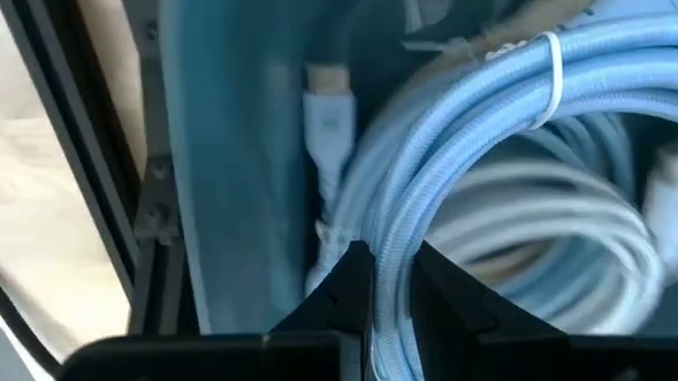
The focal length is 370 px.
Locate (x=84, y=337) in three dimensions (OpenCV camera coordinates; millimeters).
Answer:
(-205, 119, 305)

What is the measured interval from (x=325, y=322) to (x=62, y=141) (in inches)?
9.00

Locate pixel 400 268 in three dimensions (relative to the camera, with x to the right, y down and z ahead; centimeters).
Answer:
(1.5, 2.0, 9.4)

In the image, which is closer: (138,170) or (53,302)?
(138,170)

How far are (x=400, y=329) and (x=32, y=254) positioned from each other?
0.944ft

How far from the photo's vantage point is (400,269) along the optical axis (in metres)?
0.09

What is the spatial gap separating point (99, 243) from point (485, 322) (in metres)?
0.27

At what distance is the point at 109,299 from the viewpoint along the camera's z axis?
0.28 m

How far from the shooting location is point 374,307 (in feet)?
0.30

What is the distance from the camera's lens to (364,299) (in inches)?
2.81

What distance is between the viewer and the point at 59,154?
0.23 metres

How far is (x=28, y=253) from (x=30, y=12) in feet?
0.55

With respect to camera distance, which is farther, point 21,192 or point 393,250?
point 21,192

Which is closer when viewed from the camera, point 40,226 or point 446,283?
point 446,283

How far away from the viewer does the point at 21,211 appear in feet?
0.82

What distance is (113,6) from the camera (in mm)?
187

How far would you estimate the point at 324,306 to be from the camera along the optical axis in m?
0.07

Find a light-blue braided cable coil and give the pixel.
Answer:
(488, 128)
